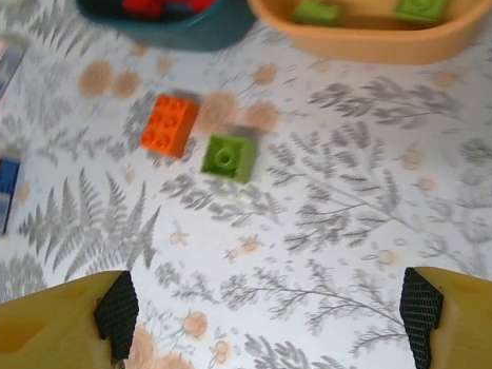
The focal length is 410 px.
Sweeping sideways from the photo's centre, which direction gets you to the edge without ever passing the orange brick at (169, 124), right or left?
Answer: right
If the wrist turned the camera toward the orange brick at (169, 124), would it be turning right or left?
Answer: left
